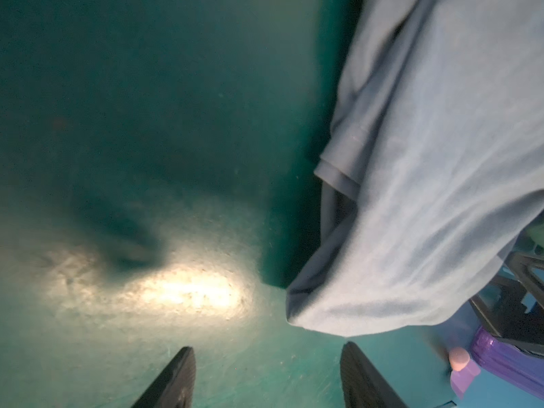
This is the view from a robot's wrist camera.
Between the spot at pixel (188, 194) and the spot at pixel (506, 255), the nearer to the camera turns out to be the spot at pixel (188, 194).
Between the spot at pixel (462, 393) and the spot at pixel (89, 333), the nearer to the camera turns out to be the spot at pixel (89, 333).
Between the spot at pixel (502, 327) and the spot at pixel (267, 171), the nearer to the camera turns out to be the spot at pixel (267, 171).
